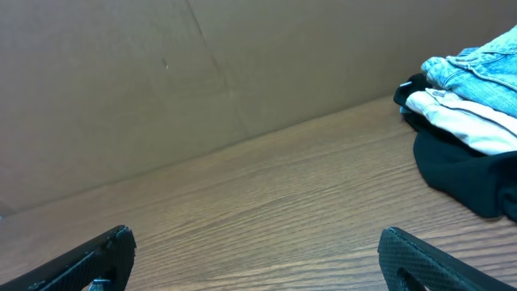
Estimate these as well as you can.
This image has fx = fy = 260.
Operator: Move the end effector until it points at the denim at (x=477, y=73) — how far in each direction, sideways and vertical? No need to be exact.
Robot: right by 12 in, then up by 0 in
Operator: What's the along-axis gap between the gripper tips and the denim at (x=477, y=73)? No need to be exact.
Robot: 12 in
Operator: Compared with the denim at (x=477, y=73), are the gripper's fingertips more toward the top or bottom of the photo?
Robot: bottom
